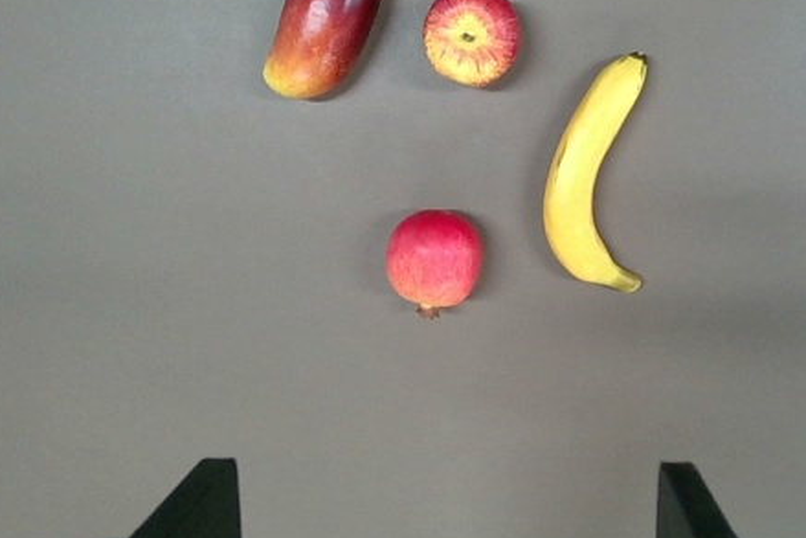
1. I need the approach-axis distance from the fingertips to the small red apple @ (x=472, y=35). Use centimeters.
36.9
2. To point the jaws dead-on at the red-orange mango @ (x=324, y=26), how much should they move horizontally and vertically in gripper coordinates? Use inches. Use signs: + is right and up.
-4.6, 7.2
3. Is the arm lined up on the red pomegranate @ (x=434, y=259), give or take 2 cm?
No
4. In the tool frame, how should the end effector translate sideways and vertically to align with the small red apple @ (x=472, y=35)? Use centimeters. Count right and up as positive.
-0.5, 17.2
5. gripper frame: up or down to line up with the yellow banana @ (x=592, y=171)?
up
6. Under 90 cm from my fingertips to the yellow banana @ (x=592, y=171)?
Yes
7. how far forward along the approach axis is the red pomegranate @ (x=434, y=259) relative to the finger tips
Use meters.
0.382
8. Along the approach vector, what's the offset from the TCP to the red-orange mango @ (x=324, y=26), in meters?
0.387
